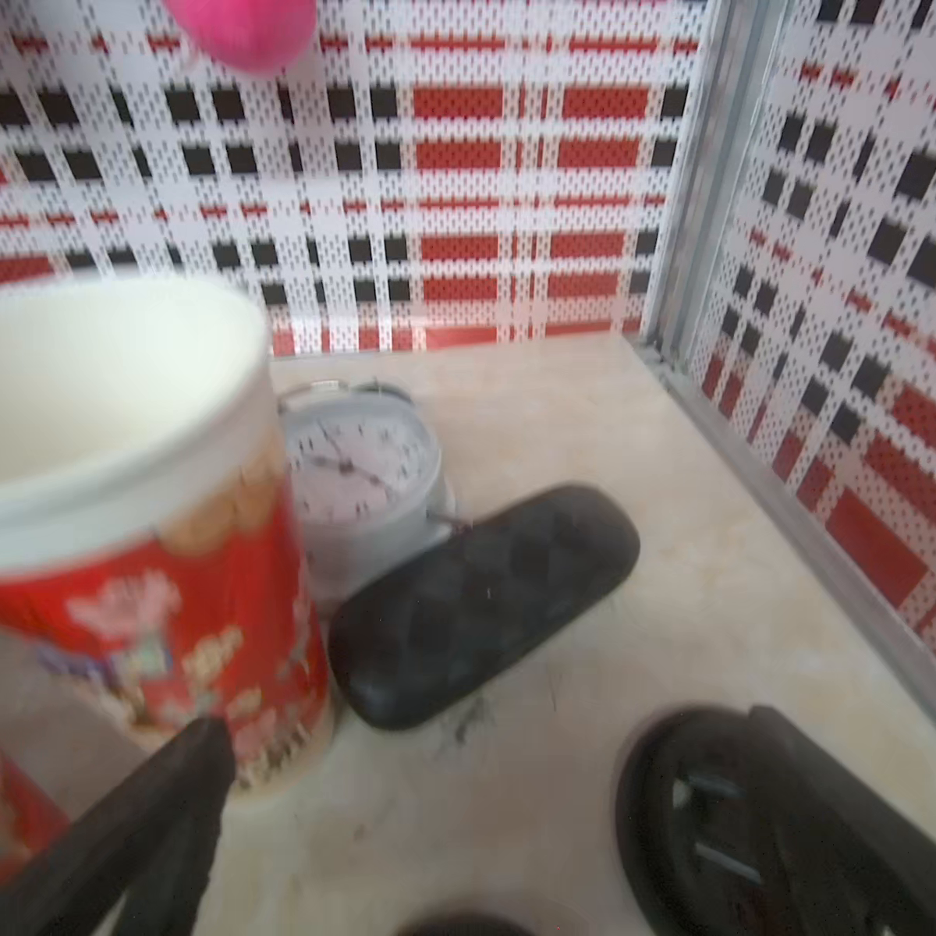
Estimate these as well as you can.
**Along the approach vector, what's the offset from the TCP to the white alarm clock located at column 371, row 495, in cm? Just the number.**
16.6

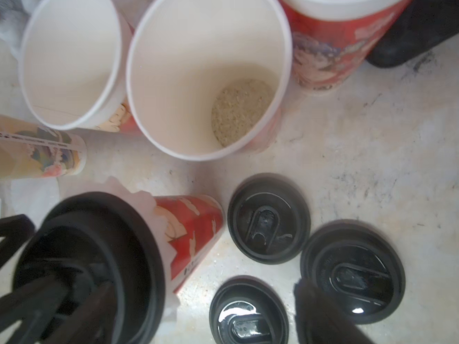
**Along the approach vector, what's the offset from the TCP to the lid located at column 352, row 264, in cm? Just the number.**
9.8

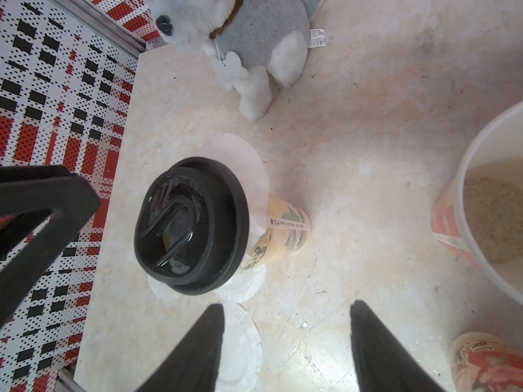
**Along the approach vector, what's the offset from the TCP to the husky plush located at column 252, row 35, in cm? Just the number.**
25.9

